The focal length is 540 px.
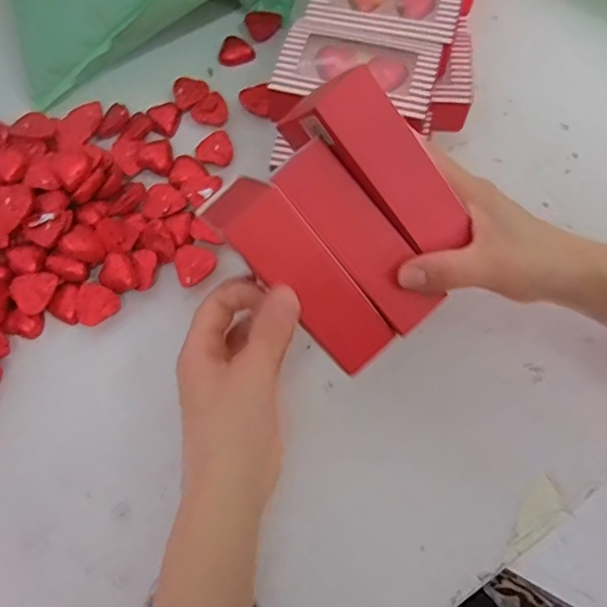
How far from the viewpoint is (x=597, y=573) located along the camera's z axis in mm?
973

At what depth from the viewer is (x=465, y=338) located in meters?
0.395

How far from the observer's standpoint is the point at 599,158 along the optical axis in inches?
17.46

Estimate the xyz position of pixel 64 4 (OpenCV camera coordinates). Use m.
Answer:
(-0.197, -0.247, 0.436)

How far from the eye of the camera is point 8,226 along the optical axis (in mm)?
400

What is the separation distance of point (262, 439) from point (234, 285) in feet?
0.283

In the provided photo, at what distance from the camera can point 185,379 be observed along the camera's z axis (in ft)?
0.955

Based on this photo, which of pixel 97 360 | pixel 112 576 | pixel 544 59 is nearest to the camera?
pixel 112 576

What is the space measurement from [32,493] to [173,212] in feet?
0.740

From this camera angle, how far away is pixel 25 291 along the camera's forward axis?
0.389 meters

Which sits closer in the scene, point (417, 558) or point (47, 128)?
point (417, 558)

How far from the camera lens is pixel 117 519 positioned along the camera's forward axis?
0.360 metres

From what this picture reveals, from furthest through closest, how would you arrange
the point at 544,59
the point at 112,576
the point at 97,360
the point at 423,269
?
1. the point at 544,59
2. the point at 97,360
3. the point at 112,576
4. the point at 423,269

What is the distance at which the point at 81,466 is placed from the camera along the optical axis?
36.8 cm

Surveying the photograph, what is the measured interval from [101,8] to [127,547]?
413mm

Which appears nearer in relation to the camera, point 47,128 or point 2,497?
point 2,497

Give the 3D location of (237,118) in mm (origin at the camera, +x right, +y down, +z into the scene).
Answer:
(-59, -164, 475)

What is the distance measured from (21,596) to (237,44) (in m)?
0.469

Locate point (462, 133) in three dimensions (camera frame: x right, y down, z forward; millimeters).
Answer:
(135, -145, 464)

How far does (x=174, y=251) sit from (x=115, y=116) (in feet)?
0.459

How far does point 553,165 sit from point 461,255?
21.9 centimetres

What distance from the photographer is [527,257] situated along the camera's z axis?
0.976ft
